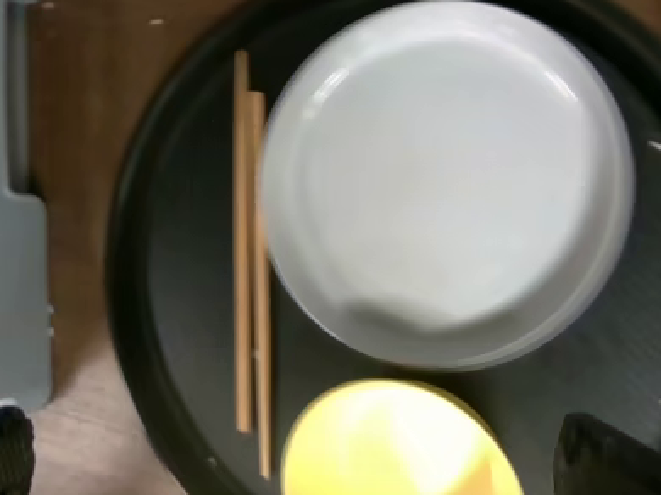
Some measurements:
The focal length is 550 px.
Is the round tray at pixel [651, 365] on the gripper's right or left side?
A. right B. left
A
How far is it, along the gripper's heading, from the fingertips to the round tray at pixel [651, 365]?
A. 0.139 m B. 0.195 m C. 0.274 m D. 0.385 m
A
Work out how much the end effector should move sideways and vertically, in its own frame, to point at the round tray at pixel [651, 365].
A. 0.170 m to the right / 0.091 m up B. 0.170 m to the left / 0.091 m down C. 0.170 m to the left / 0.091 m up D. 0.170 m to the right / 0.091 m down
D
